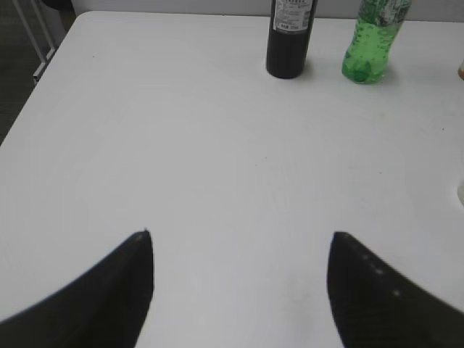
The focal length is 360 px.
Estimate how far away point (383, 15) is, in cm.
45.2
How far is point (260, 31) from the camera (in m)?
0.617
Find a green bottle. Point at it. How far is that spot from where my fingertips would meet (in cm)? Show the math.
Where the fingertips would meet: at (240, 266), depth ≈ 12.0 cm
Green bottle: at (380, 18), depth ≈ 45.6 cm
Ahead = object depth - fingertip depth = 45.6 - 12.0 = 33.6 cm
Right of the fingertips ≈ 18.5 cm
Down from the fingertips ≈ -21.6 cm
Straight-line distance = sqrt(ahead^2 + right^2 + down^2) = sqrt(33.6^2 + 18.5^2 + (-21.6)^2) = 44.0 cm
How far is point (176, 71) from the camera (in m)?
0.540
